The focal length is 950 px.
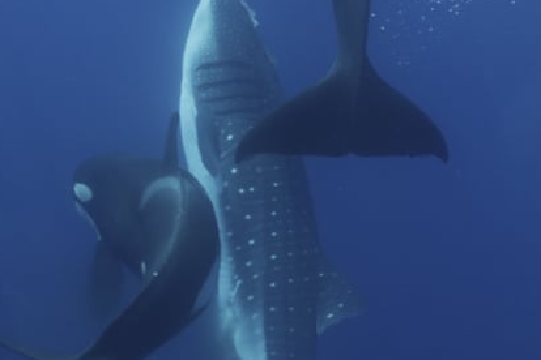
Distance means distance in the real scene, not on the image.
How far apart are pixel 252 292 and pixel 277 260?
27 centimetres

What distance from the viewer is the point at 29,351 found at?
350 centimetres

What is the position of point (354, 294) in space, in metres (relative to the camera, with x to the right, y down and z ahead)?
(0.54, 0.74, 6.15)

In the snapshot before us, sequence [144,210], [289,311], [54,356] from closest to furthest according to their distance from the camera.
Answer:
[54,356] → [144,210] → [289,311]

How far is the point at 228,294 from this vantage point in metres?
6.21

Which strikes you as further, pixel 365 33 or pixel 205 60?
pixel 205 60

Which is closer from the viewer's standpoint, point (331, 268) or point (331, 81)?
point (331, 81)

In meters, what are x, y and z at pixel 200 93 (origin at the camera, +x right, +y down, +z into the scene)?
(-0.47, -0.58, 6.34)

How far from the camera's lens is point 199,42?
6.55m

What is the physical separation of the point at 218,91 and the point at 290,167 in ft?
2.35

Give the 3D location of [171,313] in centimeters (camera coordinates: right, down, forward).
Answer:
(-38, 52, 367)

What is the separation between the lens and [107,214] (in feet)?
15.7

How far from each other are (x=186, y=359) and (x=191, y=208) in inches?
165

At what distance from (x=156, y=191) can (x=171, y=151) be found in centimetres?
23

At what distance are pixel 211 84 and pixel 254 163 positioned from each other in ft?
2.24

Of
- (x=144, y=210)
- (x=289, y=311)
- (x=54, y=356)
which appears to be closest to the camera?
(x=54, y=356)

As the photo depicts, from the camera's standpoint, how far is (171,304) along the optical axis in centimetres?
365

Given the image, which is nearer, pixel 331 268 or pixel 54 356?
pixel 54 356

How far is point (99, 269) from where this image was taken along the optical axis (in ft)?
19.2

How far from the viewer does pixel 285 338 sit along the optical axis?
19.5 feet

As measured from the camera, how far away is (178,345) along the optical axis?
27.3 ft

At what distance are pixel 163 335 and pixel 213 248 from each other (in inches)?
15.9

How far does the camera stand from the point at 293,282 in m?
5.99
